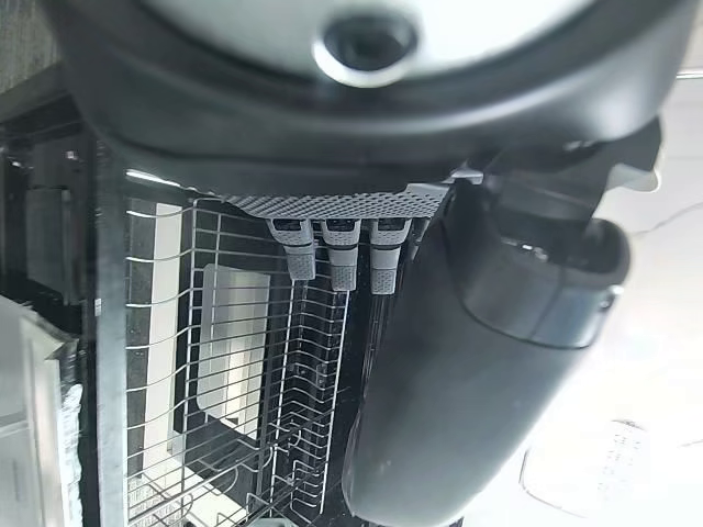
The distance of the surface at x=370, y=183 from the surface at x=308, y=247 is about 10.7 cm.
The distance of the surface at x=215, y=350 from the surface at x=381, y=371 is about 58.3 cm.
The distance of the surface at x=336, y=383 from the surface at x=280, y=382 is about 10.3 cm.
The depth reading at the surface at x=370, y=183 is 6.1 cm.
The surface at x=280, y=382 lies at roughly 52.4 cm from the camera.
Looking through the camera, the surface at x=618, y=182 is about 5.3 cm away.
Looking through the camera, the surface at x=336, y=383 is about 48.1 cm away.
